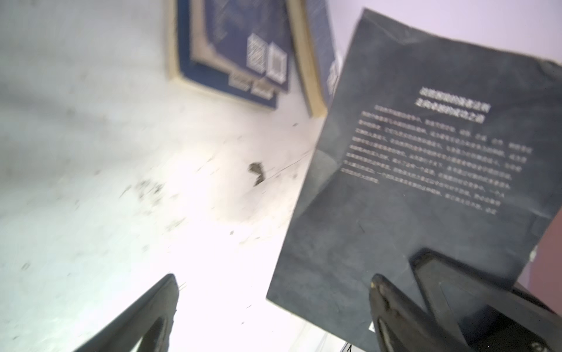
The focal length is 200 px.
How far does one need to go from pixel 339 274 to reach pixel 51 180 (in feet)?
0.642

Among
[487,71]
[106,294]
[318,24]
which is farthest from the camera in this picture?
[318,24]

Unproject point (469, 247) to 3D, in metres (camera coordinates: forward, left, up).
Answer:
(0.130, -0.127, -0.045)

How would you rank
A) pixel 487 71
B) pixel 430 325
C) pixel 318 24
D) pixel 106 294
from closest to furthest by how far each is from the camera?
pixel 430 325, pixel 487 71, pixel 106 294, pixel 318 24

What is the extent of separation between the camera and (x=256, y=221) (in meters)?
0.252

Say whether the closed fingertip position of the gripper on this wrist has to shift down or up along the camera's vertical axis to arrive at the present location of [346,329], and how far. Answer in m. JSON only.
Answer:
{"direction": "down", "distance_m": 0.070}

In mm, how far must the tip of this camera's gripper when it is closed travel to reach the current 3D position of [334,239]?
72

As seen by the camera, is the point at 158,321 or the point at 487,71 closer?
the point at 158,321

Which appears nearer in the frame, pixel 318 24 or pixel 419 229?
pixel 419 229

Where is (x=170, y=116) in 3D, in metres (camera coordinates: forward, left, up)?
(0.160, 0.085, 0.043)

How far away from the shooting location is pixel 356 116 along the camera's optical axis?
130 millimetres

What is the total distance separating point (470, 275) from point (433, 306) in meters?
0.030

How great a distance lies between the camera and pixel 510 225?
0.403 ft

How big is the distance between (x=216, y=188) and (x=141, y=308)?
0.133 m

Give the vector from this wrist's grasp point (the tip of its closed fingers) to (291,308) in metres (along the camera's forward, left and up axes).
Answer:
(0.078, -0.014, -0.059)

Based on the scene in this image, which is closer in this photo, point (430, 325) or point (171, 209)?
point (430, 325)

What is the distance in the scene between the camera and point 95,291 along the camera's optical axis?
0.132 m

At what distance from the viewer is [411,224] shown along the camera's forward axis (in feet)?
0.445

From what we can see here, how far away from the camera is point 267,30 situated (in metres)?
0.205

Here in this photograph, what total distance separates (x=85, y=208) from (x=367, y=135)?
0.187 meters

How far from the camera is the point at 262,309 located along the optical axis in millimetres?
281

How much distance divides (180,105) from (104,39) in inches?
2.20

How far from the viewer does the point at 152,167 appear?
153 millimetres

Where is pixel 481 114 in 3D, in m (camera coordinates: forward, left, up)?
(0.116, -0.121, 0.032)

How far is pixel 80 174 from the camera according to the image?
122 mm

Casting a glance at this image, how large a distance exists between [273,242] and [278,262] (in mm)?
123

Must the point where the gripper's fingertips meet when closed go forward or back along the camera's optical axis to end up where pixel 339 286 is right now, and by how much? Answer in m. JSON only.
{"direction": "forward", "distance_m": 0.063}
